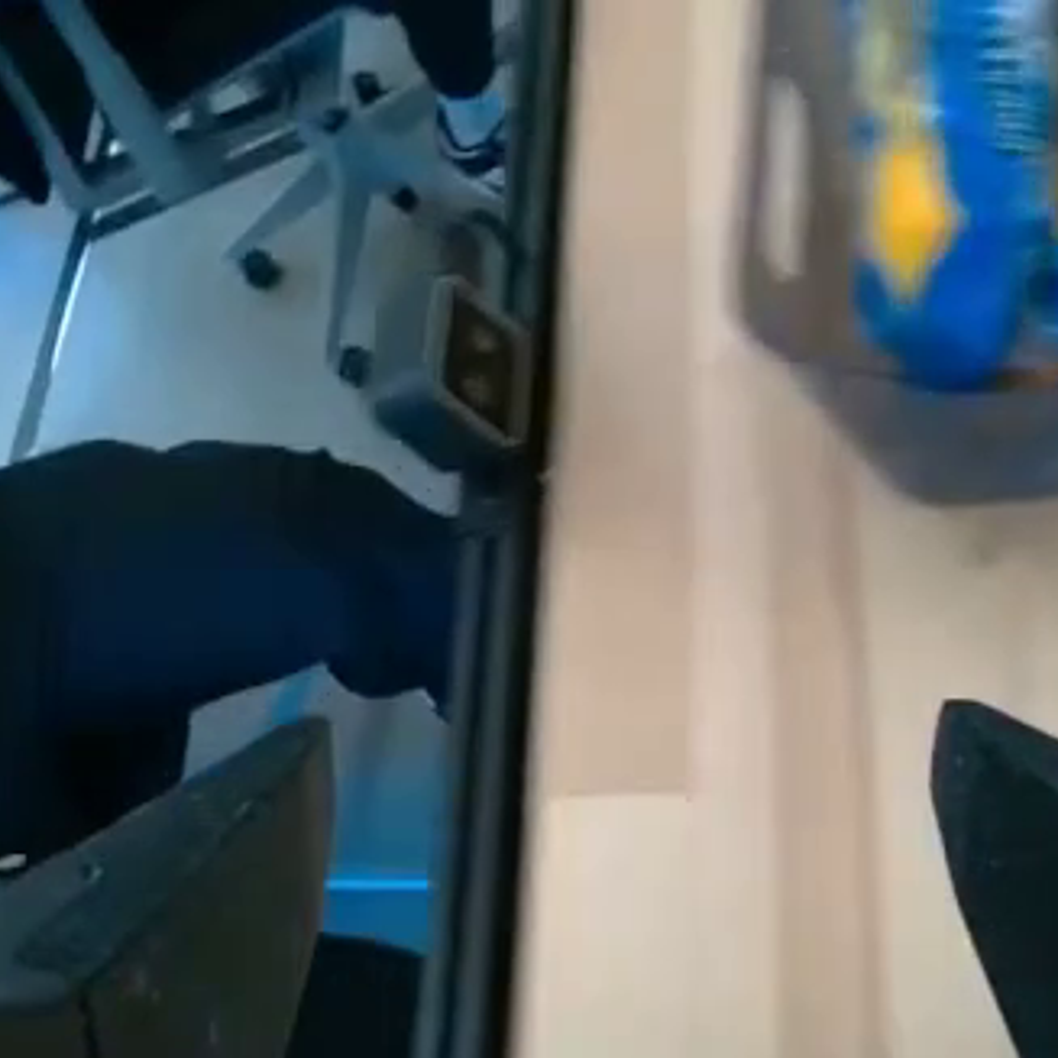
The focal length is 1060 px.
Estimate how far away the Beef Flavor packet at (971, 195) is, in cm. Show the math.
Real span ≈ 3.0 cm
Opposite edges: (865, 195), (1046, 195)
Apparent span = 1046 - 865 = 181 px
Distance = focal length × real span / apparent span = 1060 × 3.0 / 181 = 17.6 cm
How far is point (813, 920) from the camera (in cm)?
24.6
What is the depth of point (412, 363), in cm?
30.1
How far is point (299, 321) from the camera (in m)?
1.728
